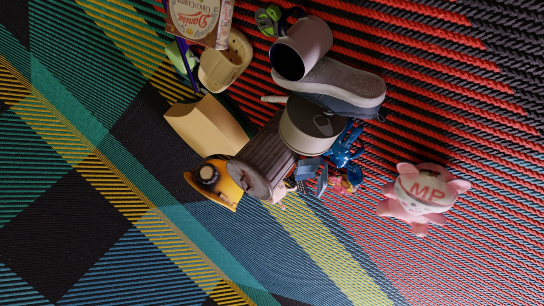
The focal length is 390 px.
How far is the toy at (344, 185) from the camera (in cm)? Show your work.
Edges: (330, 189), (356, 189)
True size across the line of sight ≈ 6.6 cm
Apparent size = 356 − 330 = 26 px
Distance = focal length × true size ÷ apparent size = 390 × 6.6 ÷ 26 = 99.0 cm
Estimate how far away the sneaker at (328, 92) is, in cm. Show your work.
Edges: (271, 70), (386, 113)
True size across the line of sight ≈ 23.7 cm
Apparent size = √((386 − 271)² + (113 − 70)²) = 123 px
Distance = focal length × true size ÷ apparent size = 390 × 23.7 ÷ 123 = 75.1 cm
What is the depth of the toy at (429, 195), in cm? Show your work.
Edges: (382, 186), (445, 221)
True size across the line of sight ≈ 14.9 cm
Apparent size = √((445 − 382)² + (221 − 186)²) = 72 px
Distance = focal length × true size ÷ apparent size = 390 × 14.9 ÷ 72 = 80.7 cm
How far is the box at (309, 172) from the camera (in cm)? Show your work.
Edges: (317, 157), (317, 197)
True size across the line of sight ≈ 10.0 cm
Apparent size = 197 − 157 = 40 px
Distance = focal length × true size ÷ apparent size = 390 × 10.0 ÷ 40 = 97.5 cm
